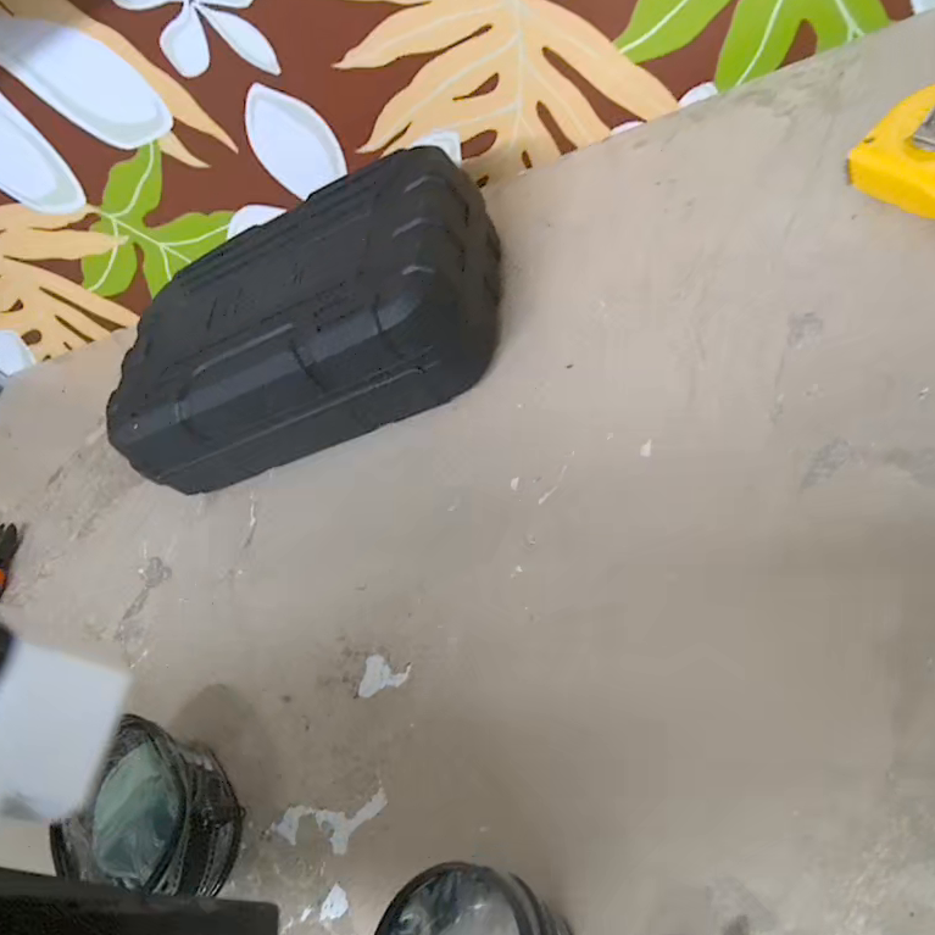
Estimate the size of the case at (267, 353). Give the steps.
Physical size ≈ 25.2 cm
Opposite edges: (110, 434), (497, 237)
Apparent size = √((497 - 110)² + (434 - 237)²) = 434 px
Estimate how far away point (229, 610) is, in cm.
47.5
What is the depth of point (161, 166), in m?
0.585
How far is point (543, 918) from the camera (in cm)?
28.9
